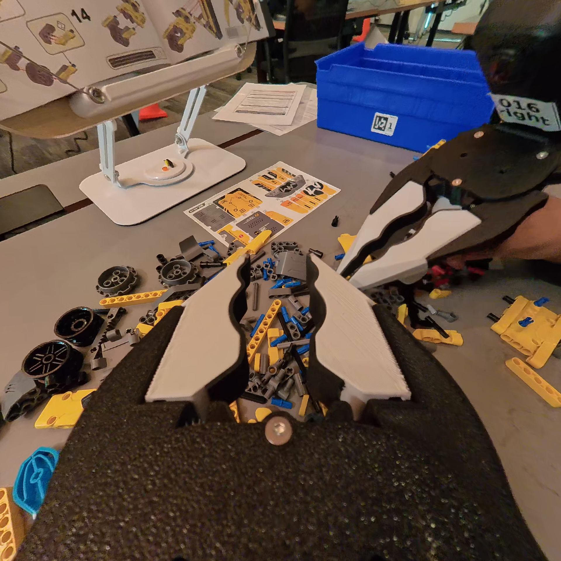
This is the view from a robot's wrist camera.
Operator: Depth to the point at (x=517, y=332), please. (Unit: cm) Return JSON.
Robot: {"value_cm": 20.7}
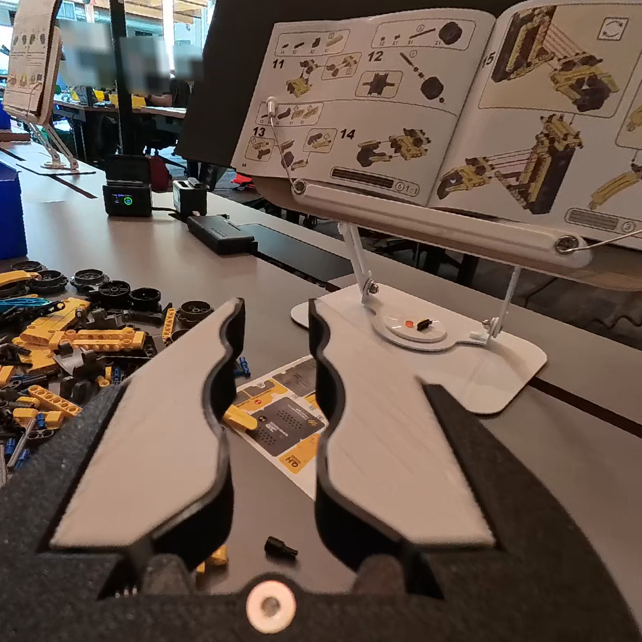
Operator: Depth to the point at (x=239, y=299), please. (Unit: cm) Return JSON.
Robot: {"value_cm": 13.9}
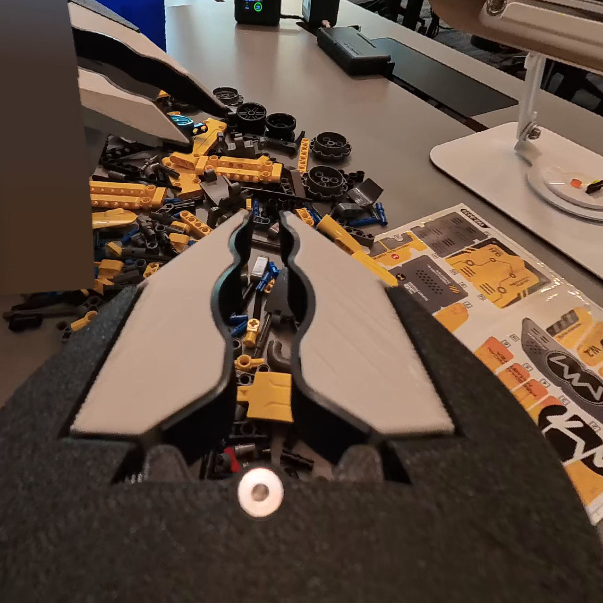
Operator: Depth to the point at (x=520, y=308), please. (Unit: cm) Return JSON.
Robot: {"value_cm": 26.9}
